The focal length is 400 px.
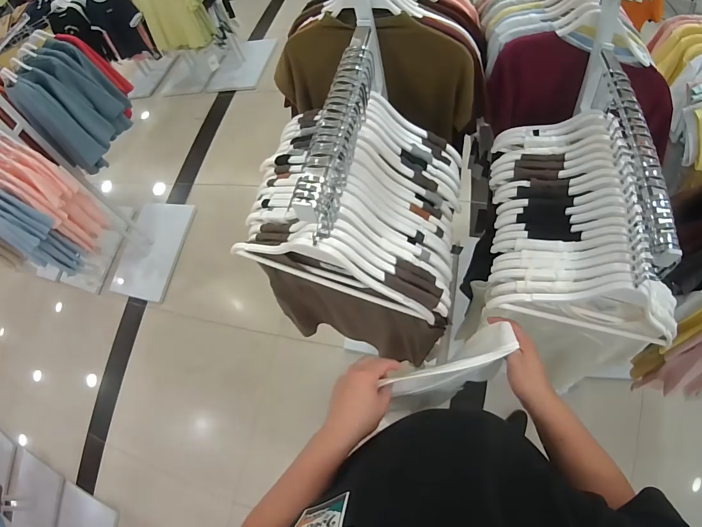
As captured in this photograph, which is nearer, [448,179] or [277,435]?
[448,179]

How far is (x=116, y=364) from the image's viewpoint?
6.375ft

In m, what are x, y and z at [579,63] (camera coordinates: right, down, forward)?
(0.464, -0.384, 0.608)

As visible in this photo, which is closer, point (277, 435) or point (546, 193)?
point (546, 193)

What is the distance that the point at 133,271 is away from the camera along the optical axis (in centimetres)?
214.0

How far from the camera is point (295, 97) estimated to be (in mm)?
836

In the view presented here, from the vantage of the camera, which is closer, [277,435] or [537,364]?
[537,364]

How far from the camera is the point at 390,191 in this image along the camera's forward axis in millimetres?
628

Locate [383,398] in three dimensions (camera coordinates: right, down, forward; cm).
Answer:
(4.8, 18.8, 53.1)

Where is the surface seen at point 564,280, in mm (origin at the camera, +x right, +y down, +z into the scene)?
(326, 26, 536)

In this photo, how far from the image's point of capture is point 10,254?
142.9 centimetres

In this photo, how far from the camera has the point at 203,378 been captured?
183.4 cm

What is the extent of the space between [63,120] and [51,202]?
372 mm

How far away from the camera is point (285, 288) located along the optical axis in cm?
84.4

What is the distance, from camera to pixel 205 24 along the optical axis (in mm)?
1949

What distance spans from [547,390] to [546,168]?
0.374 meters

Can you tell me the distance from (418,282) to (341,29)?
494 millimetres

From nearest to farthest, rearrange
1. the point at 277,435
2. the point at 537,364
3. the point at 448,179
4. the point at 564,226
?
the point at 537,364 < the point at 564,226 < the point at 448,179 < the point at 277,435

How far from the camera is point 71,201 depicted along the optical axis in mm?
1293

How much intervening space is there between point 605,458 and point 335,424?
368 mm

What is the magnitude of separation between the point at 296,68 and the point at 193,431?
1.655 metres

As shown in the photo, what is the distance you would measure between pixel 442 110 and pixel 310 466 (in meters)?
0.719

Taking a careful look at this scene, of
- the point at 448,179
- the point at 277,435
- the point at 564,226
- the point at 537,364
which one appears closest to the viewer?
the point at 537,364
